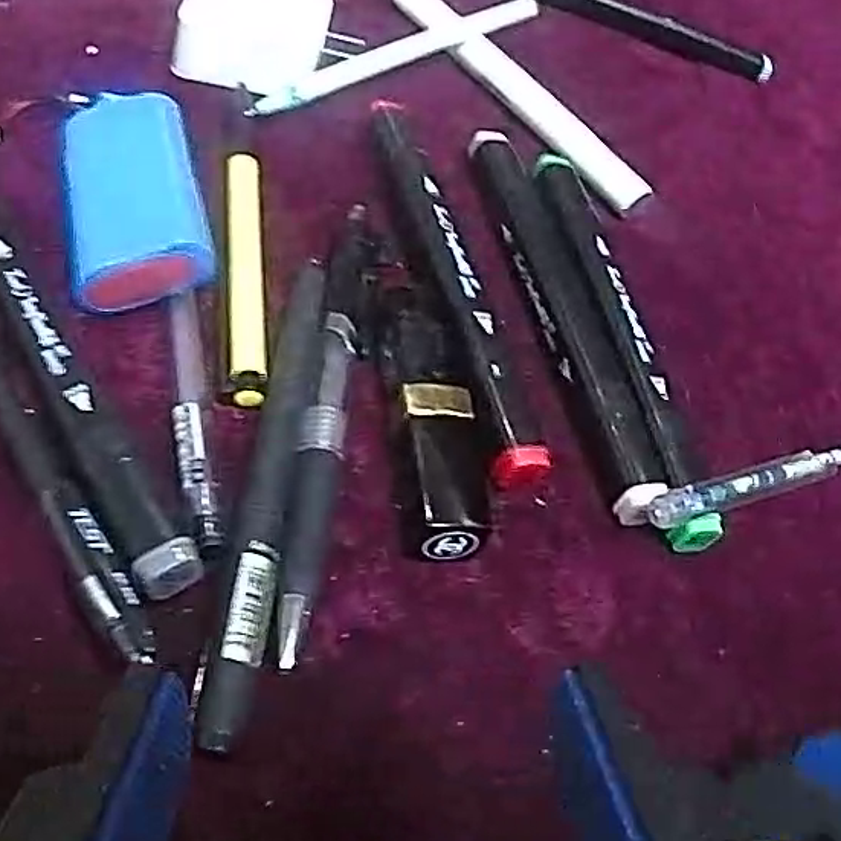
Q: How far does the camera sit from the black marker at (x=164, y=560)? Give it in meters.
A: 0.179 meters
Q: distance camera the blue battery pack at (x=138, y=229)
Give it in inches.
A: 8.8 inches
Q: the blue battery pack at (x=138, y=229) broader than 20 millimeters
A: Yep
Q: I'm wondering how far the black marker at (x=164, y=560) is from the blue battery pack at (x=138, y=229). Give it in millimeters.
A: 90 millimeters
